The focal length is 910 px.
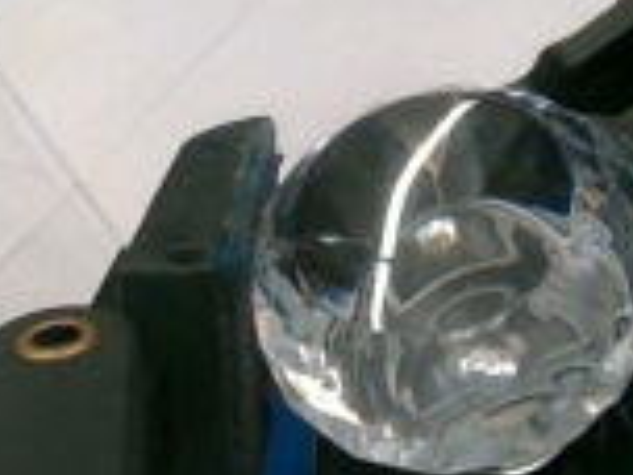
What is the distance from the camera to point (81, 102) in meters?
0.391

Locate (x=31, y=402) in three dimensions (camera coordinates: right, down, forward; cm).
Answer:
(-2.2, 1.3, 7.2)

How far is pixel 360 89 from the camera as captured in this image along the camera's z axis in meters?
0.378

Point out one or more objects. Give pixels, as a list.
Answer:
- clear faceted crystal ball [460, 302]

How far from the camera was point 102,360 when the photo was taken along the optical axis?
7.6cm

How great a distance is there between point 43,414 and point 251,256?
2.9 centimetres

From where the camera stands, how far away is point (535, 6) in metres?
0.413

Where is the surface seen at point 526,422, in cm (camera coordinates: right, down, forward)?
(2.0, 1.7, 8.3)

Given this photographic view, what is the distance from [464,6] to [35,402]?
0.379m

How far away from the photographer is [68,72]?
0.409m

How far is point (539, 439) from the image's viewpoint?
8.3cm

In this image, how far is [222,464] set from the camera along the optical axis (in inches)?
3.40

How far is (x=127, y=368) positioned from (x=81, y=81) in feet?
1.144

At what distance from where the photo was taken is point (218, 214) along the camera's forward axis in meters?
0.089
